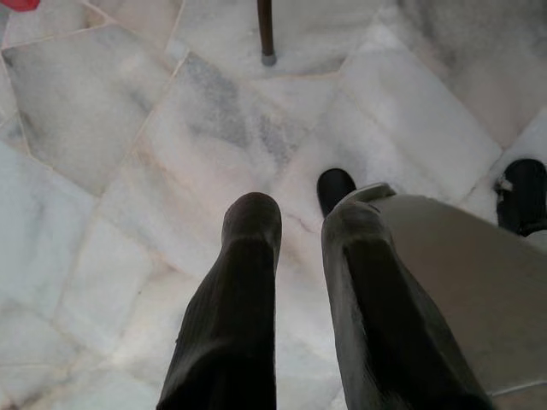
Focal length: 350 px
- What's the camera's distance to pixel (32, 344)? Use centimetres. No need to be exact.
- 72 centimetres
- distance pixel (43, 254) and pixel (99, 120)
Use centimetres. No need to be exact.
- 29 centimetres
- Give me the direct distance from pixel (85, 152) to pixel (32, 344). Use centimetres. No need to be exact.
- 42 centimetres
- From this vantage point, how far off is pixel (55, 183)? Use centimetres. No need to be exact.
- 67 centimetres
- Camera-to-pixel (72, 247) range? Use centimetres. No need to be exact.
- 68 centimetres
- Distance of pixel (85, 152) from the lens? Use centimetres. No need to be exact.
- 65 centimetres
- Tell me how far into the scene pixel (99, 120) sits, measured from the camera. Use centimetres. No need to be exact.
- 64 centimetres
